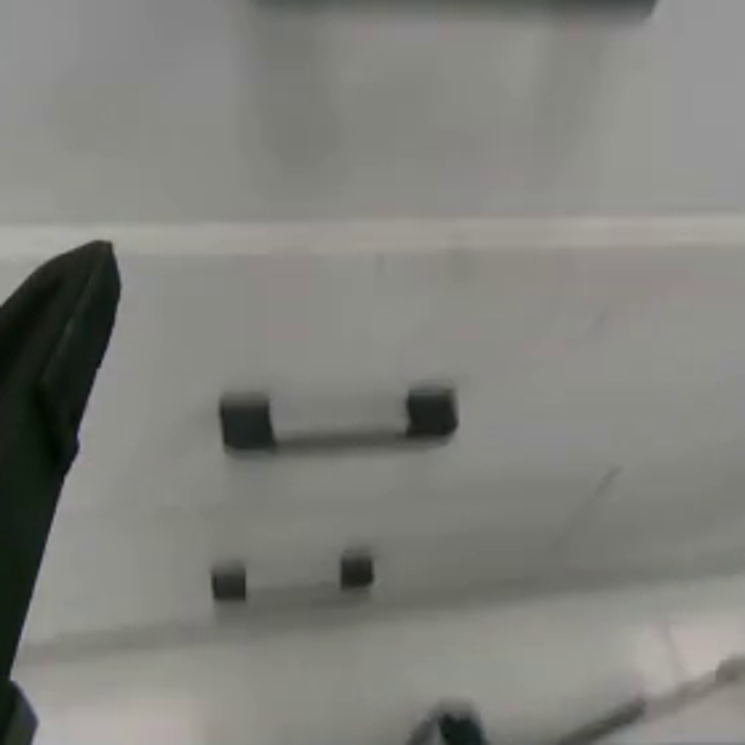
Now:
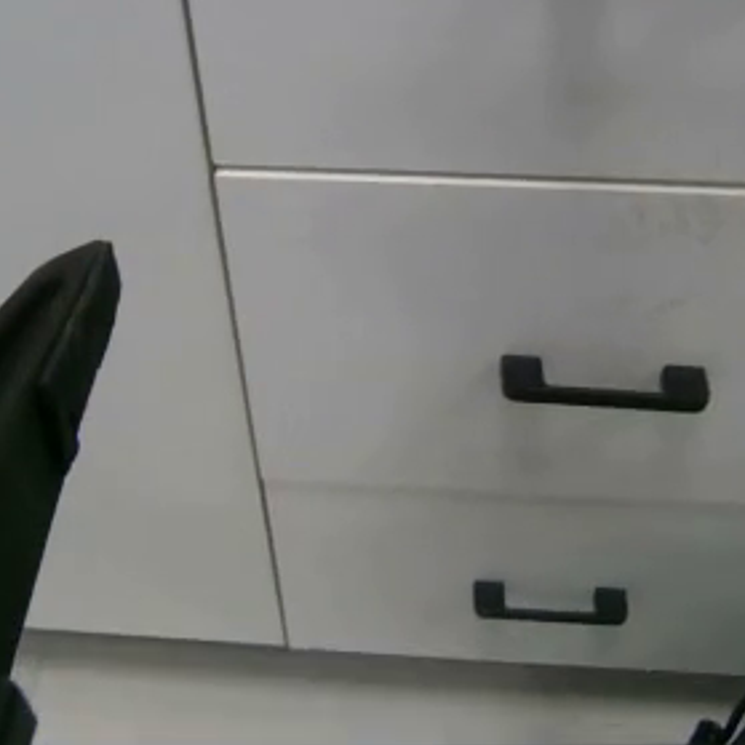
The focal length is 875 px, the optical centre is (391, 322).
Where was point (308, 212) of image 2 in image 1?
out of view
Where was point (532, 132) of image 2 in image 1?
[241, 180]
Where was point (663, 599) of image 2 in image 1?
[409, 562]
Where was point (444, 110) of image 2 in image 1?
[117, 158]
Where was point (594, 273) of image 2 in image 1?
[326, 317]
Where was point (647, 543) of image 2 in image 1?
[392, 523]
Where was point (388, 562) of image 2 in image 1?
[112, 571]
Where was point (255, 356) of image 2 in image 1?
out of view
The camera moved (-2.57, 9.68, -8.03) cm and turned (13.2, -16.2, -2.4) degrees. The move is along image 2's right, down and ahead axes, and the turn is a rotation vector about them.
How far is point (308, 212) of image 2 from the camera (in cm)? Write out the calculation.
In image 1: out of view, so can't triangulate
Estimated depth ≈ 38.5 cm
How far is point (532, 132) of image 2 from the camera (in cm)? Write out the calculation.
In image 1: (241, 180)
Lens distortion: small
With the camera's turn undone = (241, 180) rotated by (-13.2, 16.2, 2.4) degrees = (493, 384)
Disparity in y = 384 - 132 = 252 px
Pixels from centre = 384 - 322 = 62 px
Depth = (focal length × move down - pixels from centre × move ahead) / disparity = (875 × 9.68 - 62 × (-8.03)) / 252 = (8470 - (-497.86)) / 252 = 8967.86 / 252 = 35.6 cm
